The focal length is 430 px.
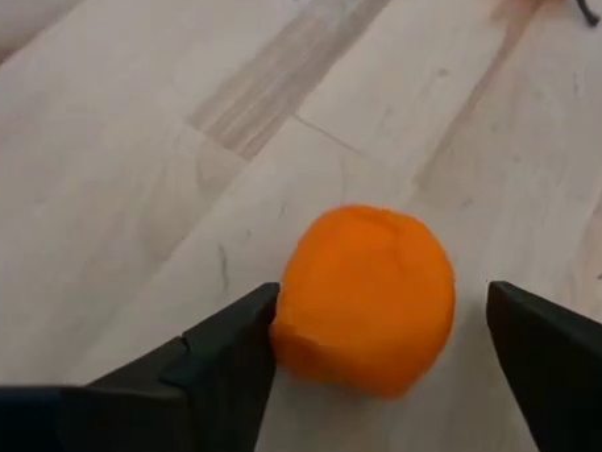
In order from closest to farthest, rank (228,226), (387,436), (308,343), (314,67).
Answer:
(308,343) < (387,436) < (228,226) < (314,67)

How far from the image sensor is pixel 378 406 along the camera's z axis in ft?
0.34

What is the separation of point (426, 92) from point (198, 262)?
92 mm

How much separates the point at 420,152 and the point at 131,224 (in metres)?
0.09

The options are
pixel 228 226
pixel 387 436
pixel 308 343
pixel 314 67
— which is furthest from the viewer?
pixel 314 67

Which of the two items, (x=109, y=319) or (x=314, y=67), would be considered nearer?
(x=109, y=319)

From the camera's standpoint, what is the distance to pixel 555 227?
11.8cm

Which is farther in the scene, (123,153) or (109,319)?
(123,153)

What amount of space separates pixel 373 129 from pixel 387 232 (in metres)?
0.06

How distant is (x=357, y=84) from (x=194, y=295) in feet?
0.28

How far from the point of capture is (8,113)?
147 millimetres

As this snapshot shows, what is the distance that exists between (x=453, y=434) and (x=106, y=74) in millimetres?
154

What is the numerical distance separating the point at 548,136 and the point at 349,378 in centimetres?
10.4

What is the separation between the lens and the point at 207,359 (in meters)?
0.07

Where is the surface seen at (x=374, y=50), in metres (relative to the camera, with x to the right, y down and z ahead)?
(0.027, -0.062, 0.150)

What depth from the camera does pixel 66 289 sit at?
12.1 centimetres

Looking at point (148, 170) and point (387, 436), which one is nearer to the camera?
point (387, 436)

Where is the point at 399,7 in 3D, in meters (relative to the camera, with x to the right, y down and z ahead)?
(0.038, -0.083, 0.158)

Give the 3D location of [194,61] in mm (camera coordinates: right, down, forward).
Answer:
(-37, -57, 152)

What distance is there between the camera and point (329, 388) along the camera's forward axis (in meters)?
0.10

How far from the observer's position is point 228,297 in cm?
11.6

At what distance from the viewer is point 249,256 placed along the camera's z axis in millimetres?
121

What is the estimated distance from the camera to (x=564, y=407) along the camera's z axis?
0.07 meters
